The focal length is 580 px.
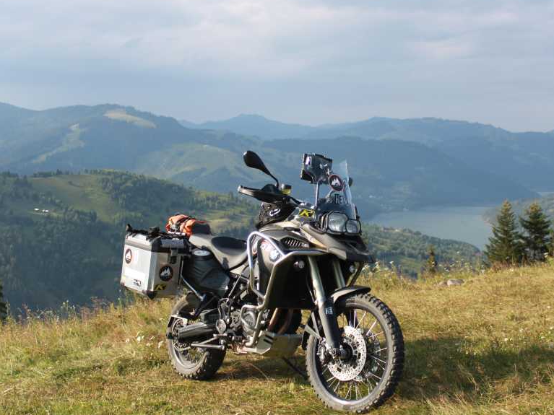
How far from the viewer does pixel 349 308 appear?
5.03 meters

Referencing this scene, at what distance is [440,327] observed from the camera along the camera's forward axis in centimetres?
698

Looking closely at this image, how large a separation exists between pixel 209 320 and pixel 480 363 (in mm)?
2831

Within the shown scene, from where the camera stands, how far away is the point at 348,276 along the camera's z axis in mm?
5192

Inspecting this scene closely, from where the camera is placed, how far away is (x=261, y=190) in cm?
552

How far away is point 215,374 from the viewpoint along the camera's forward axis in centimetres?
637

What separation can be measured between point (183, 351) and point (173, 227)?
1.47 metres

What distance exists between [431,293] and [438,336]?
2.55 m

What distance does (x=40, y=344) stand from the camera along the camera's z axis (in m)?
7.98

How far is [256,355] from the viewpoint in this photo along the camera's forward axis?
649 centimetres

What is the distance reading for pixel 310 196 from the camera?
5248mm

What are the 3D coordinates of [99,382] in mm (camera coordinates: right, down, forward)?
(-1904, 1879, 6337)

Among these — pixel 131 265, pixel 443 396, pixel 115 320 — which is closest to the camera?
pixel 443 396

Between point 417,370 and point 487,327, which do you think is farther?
point 487,327

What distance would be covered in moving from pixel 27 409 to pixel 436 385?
3.77 meters

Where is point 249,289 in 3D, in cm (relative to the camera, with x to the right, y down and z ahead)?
(-27, 83, 587)

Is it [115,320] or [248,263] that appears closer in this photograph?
[248,263]

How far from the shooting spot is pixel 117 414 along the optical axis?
206 inches

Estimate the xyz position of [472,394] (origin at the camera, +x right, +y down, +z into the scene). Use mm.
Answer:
(1656, 1590, 4822)

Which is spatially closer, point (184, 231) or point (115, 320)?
point (184, 231)

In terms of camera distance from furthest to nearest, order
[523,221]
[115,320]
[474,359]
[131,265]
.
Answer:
[523,221]
[115,320]
[131,265]
[474,359]

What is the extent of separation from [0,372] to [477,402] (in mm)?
5519

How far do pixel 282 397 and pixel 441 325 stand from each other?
2590mm
